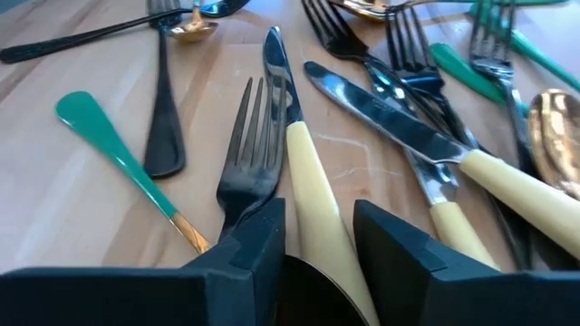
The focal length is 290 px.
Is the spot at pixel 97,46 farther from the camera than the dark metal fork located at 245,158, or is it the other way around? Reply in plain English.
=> The spot at pixel 97,46, I'd say.
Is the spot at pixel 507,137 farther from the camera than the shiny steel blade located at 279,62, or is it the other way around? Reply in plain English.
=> The shiny steel blade located at 279,62, I'd say.
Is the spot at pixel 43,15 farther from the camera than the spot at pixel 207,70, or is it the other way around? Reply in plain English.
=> The spot at pixel 43,15, I'd say.
